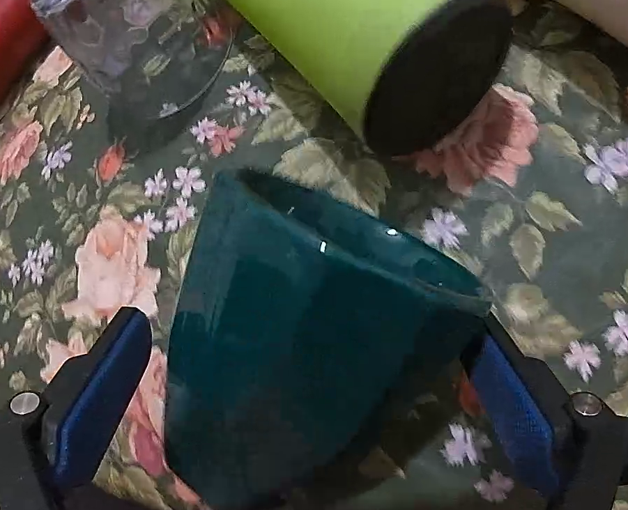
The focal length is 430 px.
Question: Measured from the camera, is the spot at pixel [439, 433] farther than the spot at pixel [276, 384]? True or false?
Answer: True.

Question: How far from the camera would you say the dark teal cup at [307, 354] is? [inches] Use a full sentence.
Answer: The dark teal cup at [307, 354] lies at roughly 3.1 inches from the camera.

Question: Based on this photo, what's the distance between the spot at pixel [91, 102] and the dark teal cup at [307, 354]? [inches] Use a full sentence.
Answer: The segment joining the spot at pixel [91, 102] and the dark teal cup at [307, 354] has a length of 8.3 inches.

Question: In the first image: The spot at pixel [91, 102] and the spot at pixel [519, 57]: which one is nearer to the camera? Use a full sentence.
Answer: Between the spot at pixel [91, 102] and the spot at pixel [519, 57], the lens is nearest to the spot at pixel [519, 57].

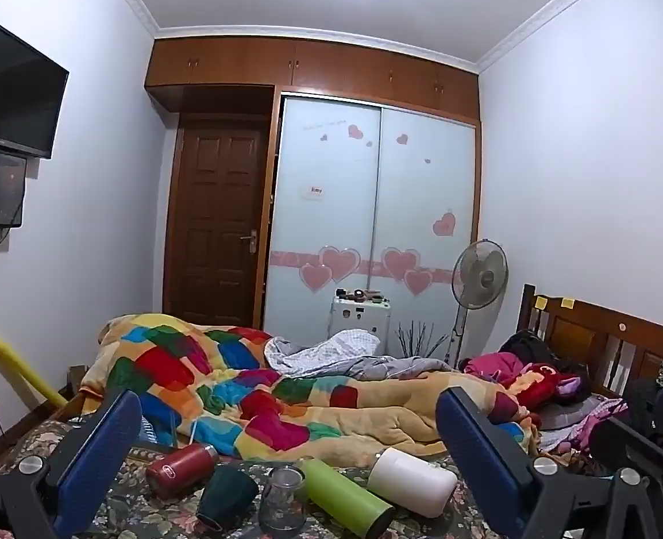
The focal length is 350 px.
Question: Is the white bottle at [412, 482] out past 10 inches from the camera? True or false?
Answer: True.

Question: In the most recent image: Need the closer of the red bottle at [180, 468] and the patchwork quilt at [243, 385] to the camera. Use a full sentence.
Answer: Out of the red bottle at [180, 468] and the patchwork quilt at [243, 385], closest to the camera is the red bottle.

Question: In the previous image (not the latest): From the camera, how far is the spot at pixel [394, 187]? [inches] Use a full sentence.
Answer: The estimated depth of the spot at pixel [394, 187] from the camera is 5.9 inches.

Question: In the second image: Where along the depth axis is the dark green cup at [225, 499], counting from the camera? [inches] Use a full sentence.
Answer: The camera sees the dark green cup at [225, 499] at a depth of 15.3 inches.

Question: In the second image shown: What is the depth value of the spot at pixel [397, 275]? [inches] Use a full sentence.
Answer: The spot at pixel [397, 275] appears at a camera distance of 96.3 inches.

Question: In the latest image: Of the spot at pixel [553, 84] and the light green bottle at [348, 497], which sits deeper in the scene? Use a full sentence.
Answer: Given the spot at pixel [553, 84] and the light green bottle at [348, 497], the farther one from the lens is the spot at pixel [553, 84].

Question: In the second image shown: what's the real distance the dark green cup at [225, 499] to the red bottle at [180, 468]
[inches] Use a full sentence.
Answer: The 3D distance between the dark green cup at [225, 499] and the red bottle at [180, 468] comes to 4.0 inches.

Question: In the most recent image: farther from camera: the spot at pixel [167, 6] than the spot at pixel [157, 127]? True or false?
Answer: False.

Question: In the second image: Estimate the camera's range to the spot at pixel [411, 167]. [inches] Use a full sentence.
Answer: From where the picture was taken, the spot at pixel [411, 167] is about 94.7 inches away.

